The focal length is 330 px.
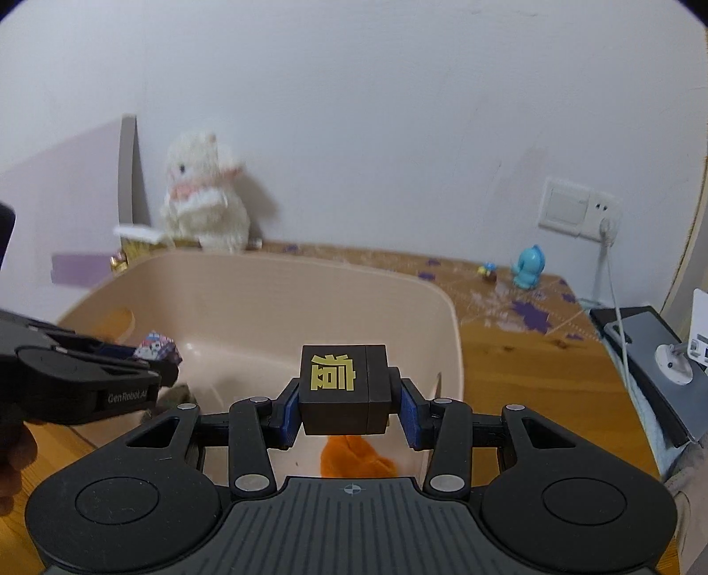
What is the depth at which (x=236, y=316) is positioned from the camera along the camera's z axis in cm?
31.7

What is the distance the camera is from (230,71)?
1.409ft

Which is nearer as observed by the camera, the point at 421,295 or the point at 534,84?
the point at 421,295

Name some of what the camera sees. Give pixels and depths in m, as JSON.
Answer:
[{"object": "wooden bench", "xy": [531, 367], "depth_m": 0.338}, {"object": "blue figurine", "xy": [529, 266], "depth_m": 0.463}, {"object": "black cube", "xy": [343, 387], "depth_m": 0.125}, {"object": "wall socket", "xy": [575, 208], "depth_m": 0.459}]

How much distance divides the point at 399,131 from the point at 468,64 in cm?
16.2

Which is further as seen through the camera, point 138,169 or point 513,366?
point 138,169

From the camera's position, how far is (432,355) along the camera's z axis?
0.811 feet

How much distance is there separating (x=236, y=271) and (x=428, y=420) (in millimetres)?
243

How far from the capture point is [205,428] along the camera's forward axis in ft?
0.28

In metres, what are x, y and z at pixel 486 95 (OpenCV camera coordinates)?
(0.203, -0.331, 0.399)

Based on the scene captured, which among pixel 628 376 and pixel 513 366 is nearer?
pixel 513 366

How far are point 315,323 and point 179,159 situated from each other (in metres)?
0.37

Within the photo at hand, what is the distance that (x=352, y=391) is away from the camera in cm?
12.4

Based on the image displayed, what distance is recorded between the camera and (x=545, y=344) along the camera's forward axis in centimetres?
37.3

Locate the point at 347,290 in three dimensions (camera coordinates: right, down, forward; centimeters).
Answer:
(-0.5, -1.7, 27.3)

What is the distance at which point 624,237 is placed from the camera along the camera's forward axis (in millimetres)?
462

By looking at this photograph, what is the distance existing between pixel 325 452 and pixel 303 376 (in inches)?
5.31

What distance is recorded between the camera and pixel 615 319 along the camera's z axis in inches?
18.67
